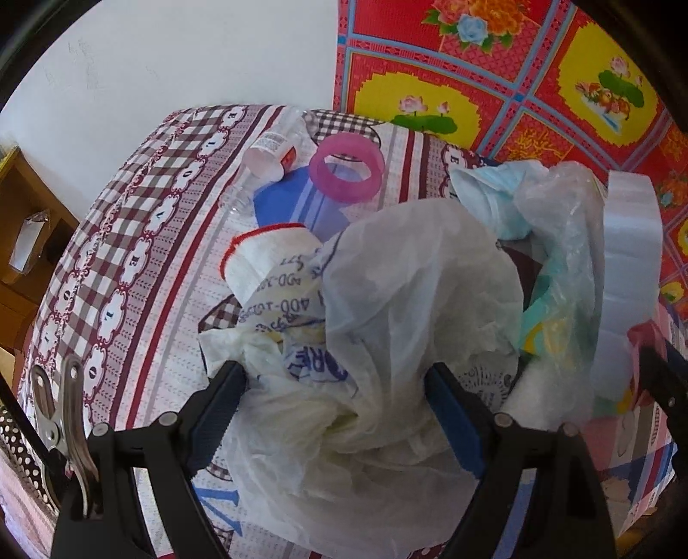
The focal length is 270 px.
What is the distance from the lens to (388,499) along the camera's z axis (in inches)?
3.79

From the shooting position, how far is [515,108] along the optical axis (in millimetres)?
135

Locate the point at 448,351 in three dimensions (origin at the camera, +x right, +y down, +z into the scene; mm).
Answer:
(52, 26, 109)

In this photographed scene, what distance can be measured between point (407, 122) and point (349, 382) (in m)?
0.220

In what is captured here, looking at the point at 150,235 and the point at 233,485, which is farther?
the point at 150,235

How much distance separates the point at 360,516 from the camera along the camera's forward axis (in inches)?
3.60

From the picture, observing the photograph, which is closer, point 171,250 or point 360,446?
point 360,446

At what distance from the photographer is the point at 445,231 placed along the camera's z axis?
0.262ft

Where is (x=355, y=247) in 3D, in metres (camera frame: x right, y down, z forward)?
(0.006, -0.014, 0.077)

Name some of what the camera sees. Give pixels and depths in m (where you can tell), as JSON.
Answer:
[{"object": "bed", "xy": [108, 258], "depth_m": 0.135}, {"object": "pink ring", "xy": [346, 172]}, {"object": "white plastic bag", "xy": [387, 344], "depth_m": 0.080}, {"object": "red-rimmed paper cup", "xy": [267, 258], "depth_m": 0.110}, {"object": "small clear bottle", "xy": [271, 155]}]

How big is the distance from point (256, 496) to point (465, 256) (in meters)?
0.132

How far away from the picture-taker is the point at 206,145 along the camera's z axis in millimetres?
176

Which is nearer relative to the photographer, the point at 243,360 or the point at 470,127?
the point at 243,360

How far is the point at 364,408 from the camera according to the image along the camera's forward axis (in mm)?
80

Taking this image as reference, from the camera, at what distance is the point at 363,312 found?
0.076 m

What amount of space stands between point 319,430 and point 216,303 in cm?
8.5

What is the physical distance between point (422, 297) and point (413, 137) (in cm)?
17.1

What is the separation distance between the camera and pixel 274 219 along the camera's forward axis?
0.495ft
